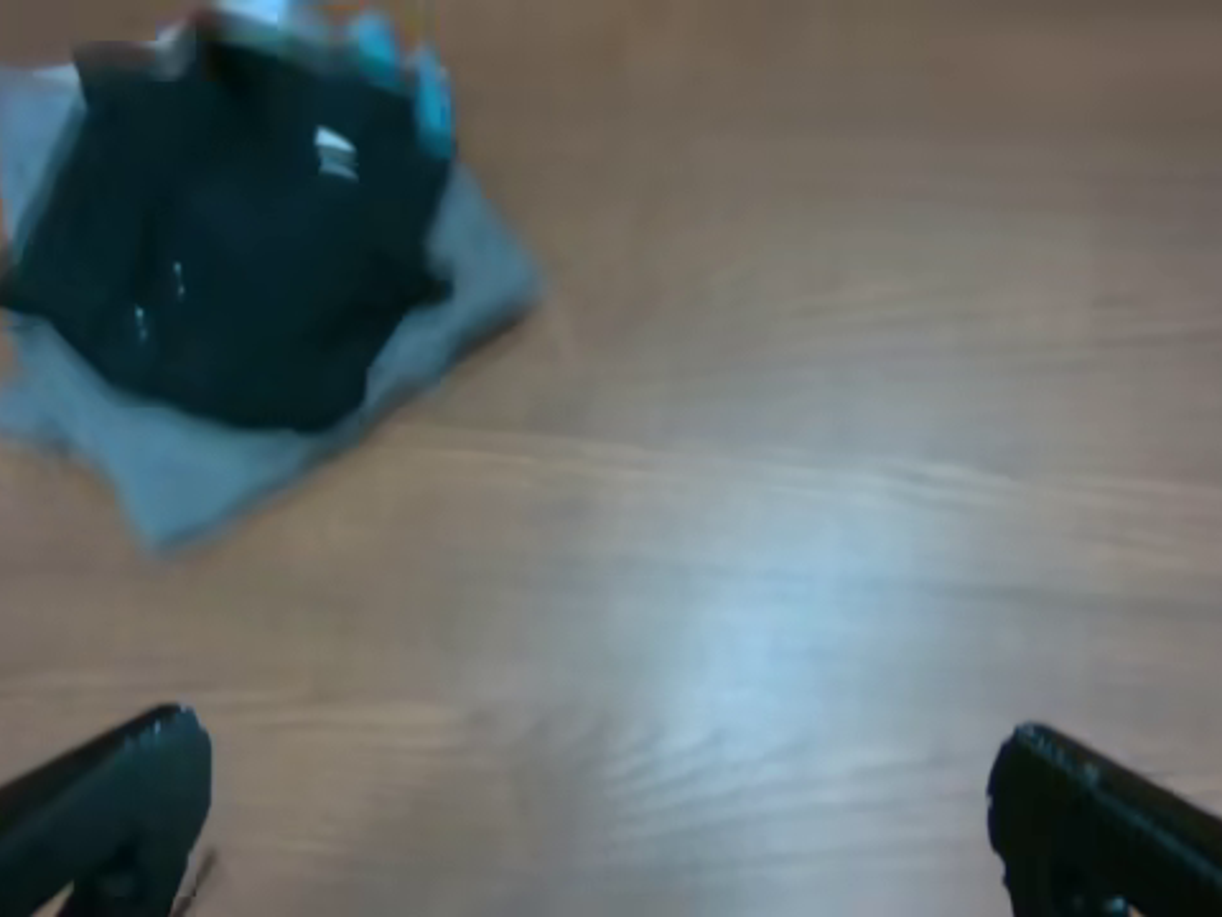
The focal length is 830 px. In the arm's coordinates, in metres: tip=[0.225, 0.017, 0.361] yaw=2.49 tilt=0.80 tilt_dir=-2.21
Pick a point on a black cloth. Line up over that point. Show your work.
Black cloth: pixel (222, 266)
Spot straight below the gripper: (609, 757)
Gap right in the picture ≈ -0.202 m
Gap up in the picture ≈ 0.237 m
Picture right, in the arm's axes = (cos(yaw), sin(yaw)) = (cos(2.49), sin(2.49)) = (-0.795, 0.606)
Picture up, in the arm's axes = (-sin(yaw), cos(yaw)) = (-0.606, -0.795)
Move = gap right × picture right + gap up × picture up = -0.202 × (-0.795, 0.606) + 0.237 × (-0.606, -0.795) = (0.017, -0.311) m
New position = tip + move = (0.225, 0.017) + (0.017, -0.311) = (0.242, -0.294) m
Distance to move = √(0.017² + (-0.311)²) = 0.311 m
Lined up already (within 0.02 m)? 0.311 ≥ 0.02, so no
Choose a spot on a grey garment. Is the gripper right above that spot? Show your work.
Grey garment: pixel (187, 467)
Spot straight below the gripper: (609, 757)
Gap right in the picture ≈ -0.234 m
Gap up in the picture ≈ 0.147 m
Picture right, in the arm's axes = (cos(yaw), sin(yaw)) = (cos(2.49), sin(2.49)) = (-0.795, 0.606)
Picture up, in the arm's axes = (-sin(yaw), cos(yaw)) = (-0.606, -0.795)
Move = gap right × picture right + gap up × picture up = -0.234 × (-0.795, 0.606) + 0.147 × (-0.606, -0.795) = (0.097, -0.259) m
New position = tip + move = (0.225, 0.017) + (0.097, -0.259) = (0.322, -0.242) m
Distance to move = √(0.097² + (-0.259)²) = 0.277 m
Lined up (within 0.02 m)? 0.277 ≥ 0.02, so no
